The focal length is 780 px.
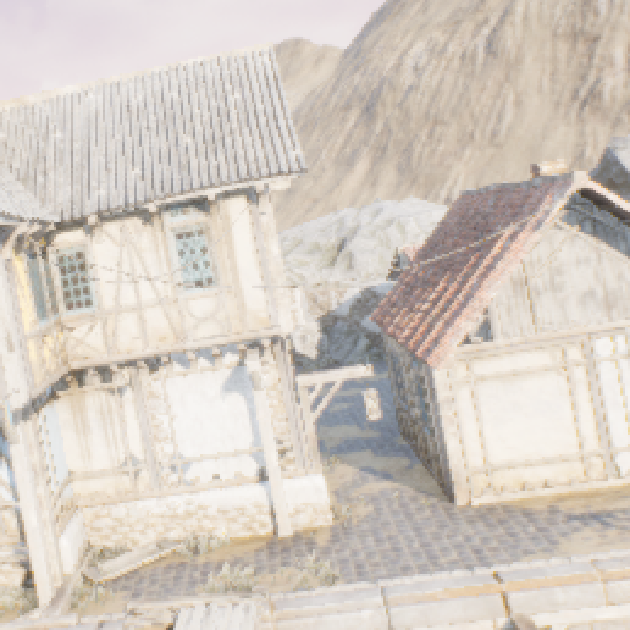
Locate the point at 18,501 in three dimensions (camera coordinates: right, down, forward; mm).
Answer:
(-5603, 3525, 14191)

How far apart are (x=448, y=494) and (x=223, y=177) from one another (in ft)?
25.8

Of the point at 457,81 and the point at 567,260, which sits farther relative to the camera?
the point at 457,81

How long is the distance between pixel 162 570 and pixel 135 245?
20.7 ft

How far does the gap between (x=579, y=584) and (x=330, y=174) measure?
69.4 metres

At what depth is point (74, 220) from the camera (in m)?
14.8

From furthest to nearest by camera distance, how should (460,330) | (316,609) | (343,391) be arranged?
1. (343,391)
2. (460,330)
3. (316,609)

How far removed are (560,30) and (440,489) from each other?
60.6m

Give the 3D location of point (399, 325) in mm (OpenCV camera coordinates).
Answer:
(1811, 198, 19504)

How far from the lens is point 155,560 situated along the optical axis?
608 inches

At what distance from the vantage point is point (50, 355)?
14.0 m

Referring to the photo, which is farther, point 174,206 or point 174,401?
point 174,401

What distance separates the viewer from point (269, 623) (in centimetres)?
1286

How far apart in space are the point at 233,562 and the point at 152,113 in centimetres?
917

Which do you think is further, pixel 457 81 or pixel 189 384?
pixel 457 81

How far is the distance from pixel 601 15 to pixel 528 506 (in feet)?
197

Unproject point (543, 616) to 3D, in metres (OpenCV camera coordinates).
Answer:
(3.22, 4.45, 13.16)

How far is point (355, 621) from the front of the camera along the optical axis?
42.5ft

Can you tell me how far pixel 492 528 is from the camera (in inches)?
611

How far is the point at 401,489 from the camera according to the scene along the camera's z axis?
59.1 feet

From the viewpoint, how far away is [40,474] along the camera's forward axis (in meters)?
14.1

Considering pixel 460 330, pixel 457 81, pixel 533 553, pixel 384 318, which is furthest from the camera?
pixel 457 81

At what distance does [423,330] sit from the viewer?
17441mm
